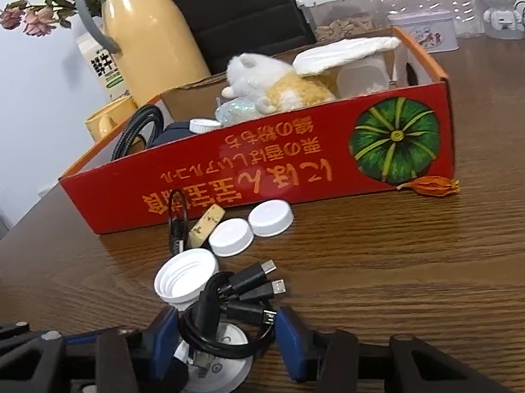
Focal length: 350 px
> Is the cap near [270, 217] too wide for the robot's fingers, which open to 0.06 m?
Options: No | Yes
No
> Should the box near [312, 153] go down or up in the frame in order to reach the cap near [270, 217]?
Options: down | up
down
